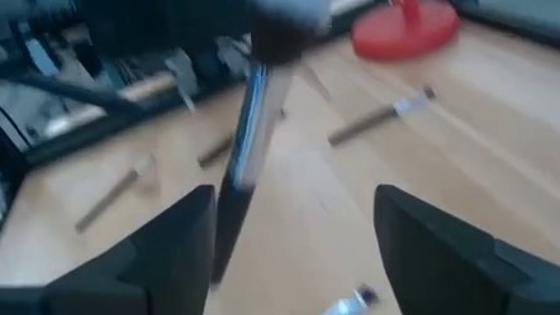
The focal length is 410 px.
the point at [553, 100] camera distance	45 cm
farther of the point at [178, 123] and the point at [370, 100]	the point at [178, 123]
range to the point at [442, 310]	7 cm
camera range to the point at [44, 265]	48 cm
camera range to the point at [352, 110]	56 cm
